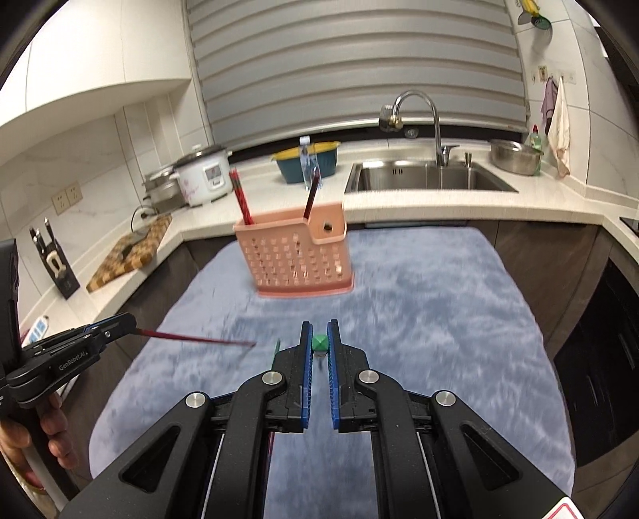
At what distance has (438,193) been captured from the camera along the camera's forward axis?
62.3 cm

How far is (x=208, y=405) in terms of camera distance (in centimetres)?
6.5

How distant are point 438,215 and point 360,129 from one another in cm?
72.7

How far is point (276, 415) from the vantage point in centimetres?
6.7

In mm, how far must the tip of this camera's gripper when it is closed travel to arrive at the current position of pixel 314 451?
187

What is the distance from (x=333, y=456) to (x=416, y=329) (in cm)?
20.4

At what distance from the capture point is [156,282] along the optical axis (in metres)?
0.663

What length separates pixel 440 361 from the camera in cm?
27.5

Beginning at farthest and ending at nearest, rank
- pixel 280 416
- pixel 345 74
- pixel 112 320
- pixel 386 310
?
1. pixel 345 74
2. pixel 386 310
3. pixel 112 320
4. pixel 280 416

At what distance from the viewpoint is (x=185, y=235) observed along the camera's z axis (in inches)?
30.15

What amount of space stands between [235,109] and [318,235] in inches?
41.87

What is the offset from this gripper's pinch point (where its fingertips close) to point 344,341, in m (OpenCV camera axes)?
(0.031, 0.066, 0.210)

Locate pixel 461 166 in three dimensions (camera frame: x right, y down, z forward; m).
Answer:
(0.613, -0.446, 0.888)

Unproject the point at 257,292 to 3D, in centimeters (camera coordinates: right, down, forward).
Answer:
(-12.6, 4.7, 48.0)

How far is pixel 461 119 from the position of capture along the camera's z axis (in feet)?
2.876

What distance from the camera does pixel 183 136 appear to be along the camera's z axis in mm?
1112

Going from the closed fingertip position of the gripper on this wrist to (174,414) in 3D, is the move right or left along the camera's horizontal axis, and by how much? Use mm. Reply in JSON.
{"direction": "left", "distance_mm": 47}

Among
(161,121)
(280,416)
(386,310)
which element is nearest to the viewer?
(280,416)

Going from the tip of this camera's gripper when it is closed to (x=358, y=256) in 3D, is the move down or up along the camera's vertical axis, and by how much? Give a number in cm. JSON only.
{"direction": "up", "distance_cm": 6.2}

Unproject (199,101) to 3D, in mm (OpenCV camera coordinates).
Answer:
(-658, -903, 992)

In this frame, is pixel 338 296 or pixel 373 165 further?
pixel 373 165

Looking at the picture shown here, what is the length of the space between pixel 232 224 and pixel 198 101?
902mm

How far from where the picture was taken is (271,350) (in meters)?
0.350

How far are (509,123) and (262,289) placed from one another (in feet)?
4.393

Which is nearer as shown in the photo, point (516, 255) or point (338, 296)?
point (338, 296)

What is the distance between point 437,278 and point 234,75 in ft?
4.254

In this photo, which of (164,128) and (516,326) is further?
(164,128)
